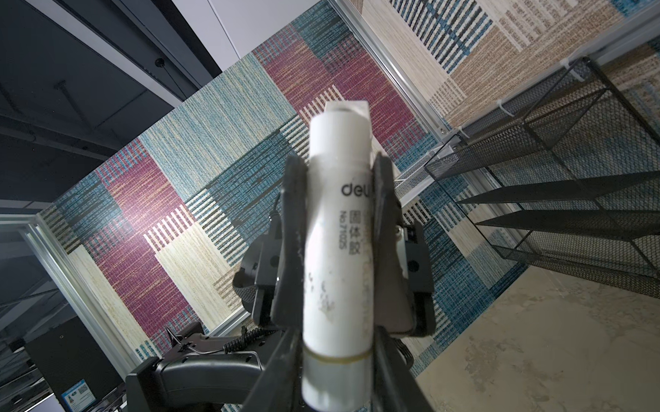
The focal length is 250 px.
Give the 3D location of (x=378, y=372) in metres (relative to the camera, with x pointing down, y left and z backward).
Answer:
(0.049, -0.015, -0.080)

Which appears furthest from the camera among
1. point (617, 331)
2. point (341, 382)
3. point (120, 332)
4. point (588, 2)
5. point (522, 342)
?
point (120, 332)

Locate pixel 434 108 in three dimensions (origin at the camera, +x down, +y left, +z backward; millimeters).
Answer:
(-260, -298, -700)

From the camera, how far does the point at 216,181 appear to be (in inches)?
27.77

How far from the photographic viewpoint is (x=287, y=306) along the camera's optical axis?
11.5 cm

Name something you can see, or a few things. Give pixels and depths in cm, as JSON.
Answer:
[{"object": "white tube", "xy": [337, 249], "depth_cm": 8.0}]

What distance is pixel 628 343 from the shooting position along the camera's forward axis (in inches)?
15.02

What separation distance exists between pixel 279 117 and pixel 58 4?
148.3 cm

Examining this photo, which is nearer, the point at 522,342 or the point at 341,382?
the point at 341,382

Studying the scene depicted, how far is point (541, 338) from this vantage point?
48.4cm

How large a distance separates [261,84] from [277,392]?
77.5 cm

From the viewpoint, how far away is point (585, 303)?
0.48 m

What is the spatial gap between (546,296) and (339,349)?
688 mm

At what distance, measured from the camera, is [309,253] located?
0.09m

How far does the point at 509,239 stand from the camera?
651mm

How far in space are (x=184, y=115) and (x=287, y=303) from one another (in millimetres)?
764

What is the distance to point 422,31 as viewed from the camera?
55.6 cm
